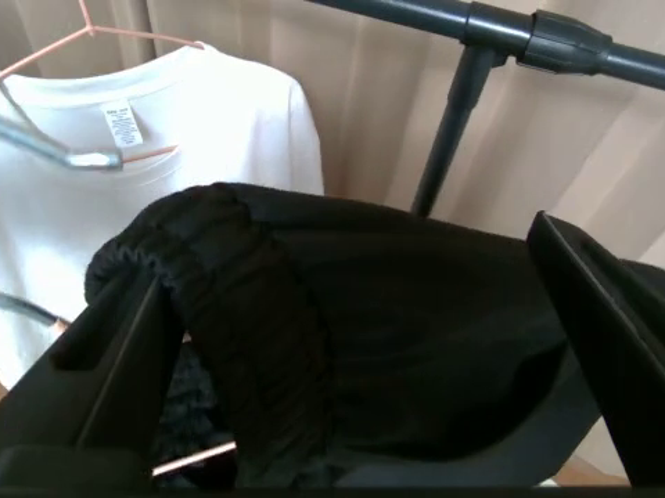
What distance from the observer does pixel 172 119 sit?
462mm

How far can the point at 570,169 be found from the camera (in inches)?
23.29

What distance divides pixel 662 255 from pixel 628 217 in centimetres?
9.5

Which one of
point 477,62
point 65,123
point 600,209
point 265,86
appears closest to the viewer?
point 477,62

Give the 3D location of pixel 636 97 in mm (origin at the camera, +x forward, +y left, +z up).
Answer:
(497, -344, 172)

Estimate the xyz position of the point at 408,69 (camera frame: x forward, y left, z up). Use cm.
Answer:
(54.0, -9.2, 21.8)

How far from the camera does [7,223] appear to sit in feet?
1.406

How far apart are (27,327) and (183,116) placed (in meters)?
0.303

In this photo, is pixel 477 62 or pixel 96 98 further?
pixel 96 98

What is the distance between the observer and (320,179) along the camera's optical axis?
2.117 feet

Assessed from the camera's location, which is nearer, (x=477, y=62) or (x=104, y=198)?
(x=477, y=62)

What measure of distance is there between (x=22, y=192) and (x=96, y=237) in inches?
3.75

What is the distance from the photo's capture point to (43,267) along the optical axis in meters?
0.483

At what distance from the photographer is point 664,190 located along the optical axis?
57.3 centimetres

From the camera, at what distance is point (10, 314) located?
0.472 metres

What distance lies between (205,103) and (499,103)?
34.9cm

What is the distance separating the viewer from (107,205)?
48.7cm

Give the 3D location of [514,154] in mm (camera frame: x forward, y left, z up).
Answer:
(599, -246, 128)

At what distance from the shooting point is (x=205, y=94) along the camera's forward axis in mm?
462

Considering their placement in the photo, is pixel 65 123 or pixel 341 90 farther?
pixel 341 90

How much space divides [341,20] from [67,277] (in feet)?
1.441

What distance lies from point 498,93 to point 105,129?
0.441 m

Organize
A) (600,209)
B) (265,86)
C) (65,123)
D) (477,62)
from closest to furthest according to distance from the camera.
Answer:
(477,62) → (65,123) → (265,86) → (600,209)
